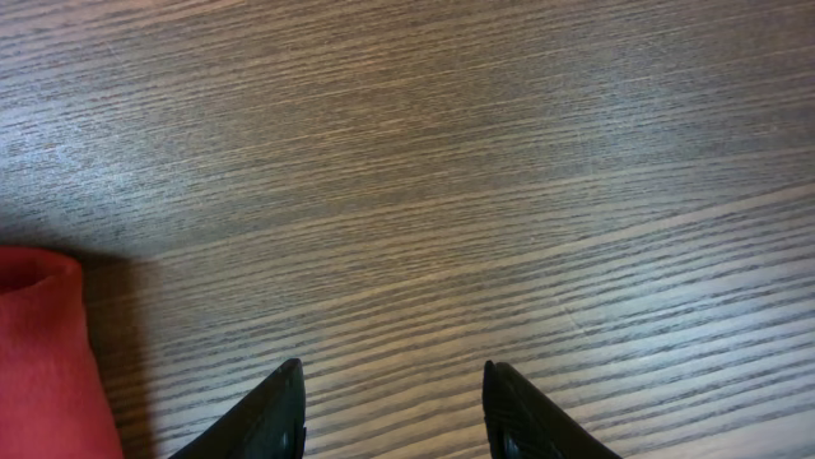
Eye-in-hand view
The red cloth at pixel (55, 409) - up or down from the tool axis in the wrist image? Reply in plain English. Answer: Down from the camera's view.
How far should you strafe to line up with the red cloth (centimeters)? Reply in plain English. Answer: 11.8 cm to the left, approximately.
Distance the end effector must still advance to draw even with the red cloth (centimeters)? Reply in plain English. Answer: 2.8 cm in the pointing direction.
